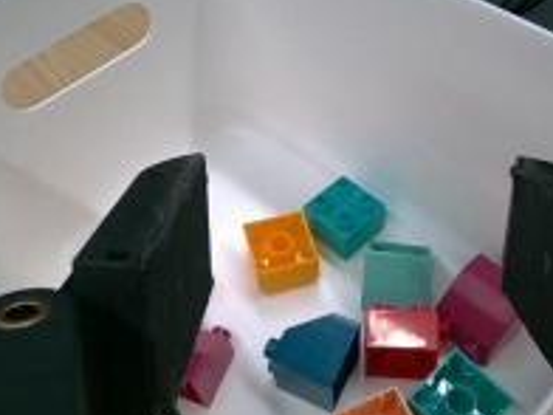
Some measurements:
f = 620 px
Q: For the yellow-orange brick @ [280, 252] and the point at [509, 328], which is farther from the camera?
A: That's the yellow-orange brick @ [280, 252].
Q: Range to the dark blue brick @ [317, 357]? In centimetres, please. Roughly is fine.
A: The camera is 26 centimetres from the dark blue brick @ [317, 357].
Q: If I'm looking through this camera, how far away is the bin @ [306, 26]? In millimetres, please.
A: 299 millimetres.
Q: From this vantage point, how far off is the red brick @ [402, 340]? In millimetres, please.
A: It's roughly 258 millimetres from the lens.
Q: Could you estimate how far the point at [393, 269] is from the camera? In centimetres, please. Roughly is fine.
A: 28 centimetres.
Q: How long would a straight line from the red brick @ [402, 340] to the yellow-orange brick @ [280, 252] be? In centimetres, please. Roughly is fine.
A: Around 8 centimetres, point to point.
